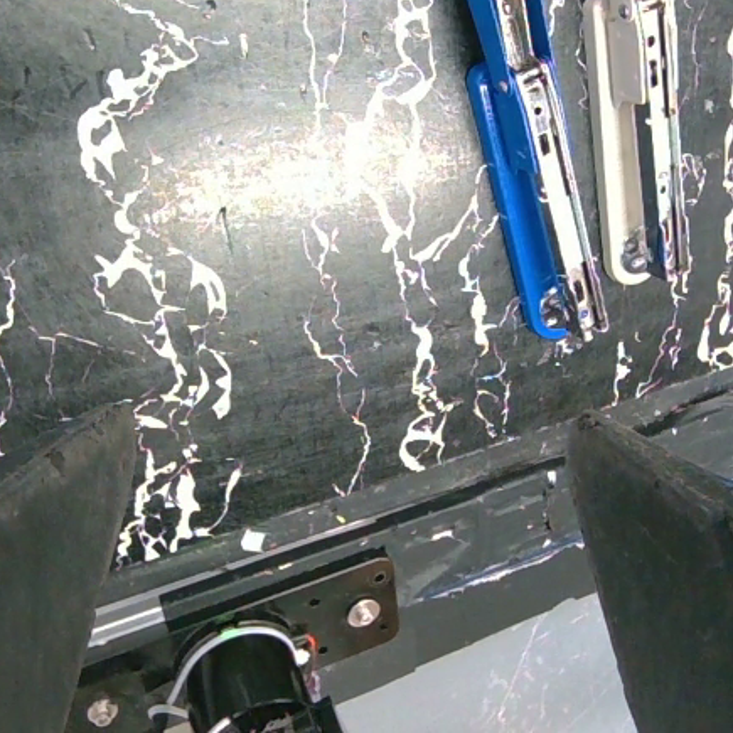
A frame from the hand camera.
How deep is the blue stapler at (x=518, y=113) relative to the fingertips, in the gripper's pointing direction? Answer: about 19.1 cm
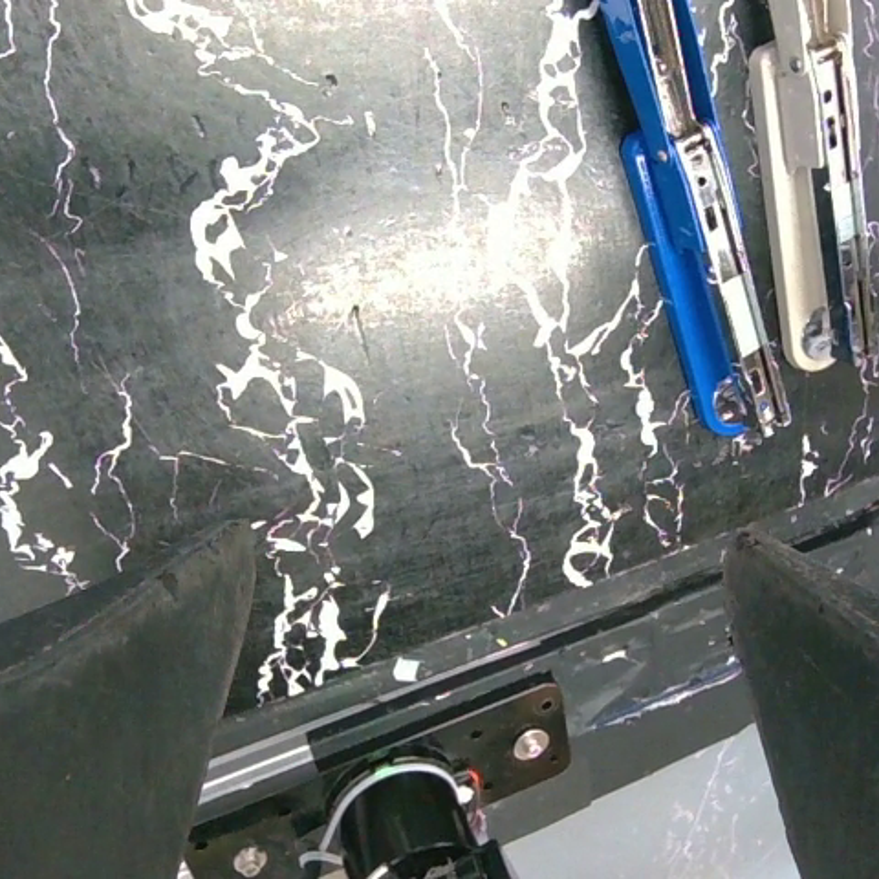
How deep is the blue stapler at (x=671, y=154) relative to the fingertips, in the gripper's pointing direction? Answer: about 19.2 cm
